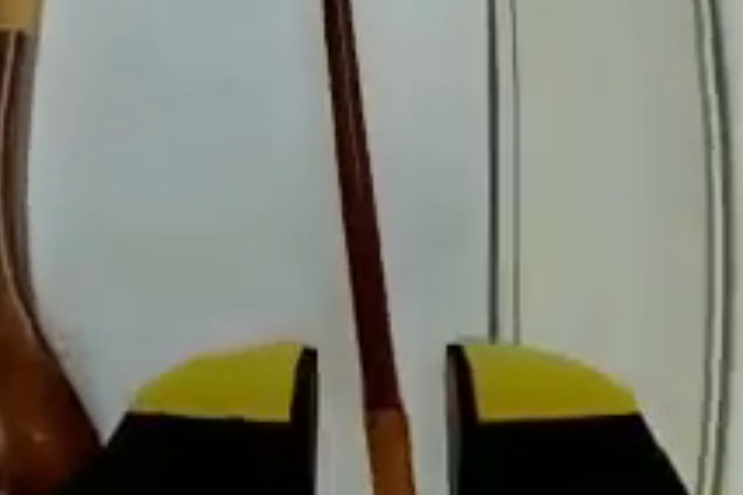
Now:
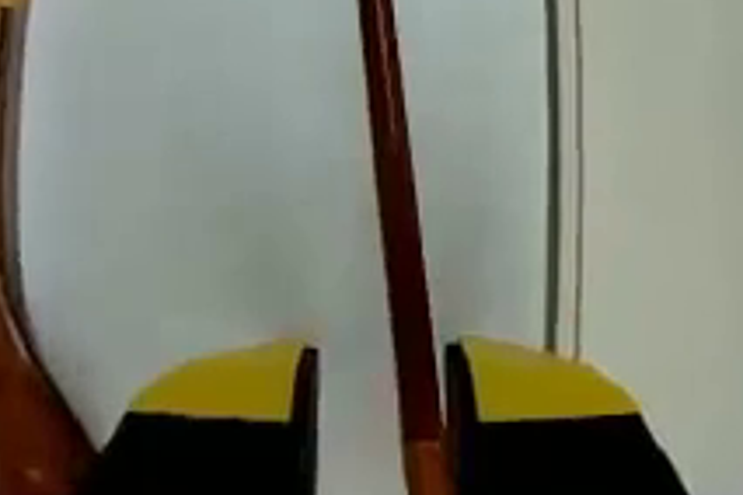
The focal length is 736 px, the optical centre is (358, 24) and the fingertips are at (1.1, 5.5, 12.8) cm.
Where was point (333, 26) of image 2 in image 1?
[304, 63]
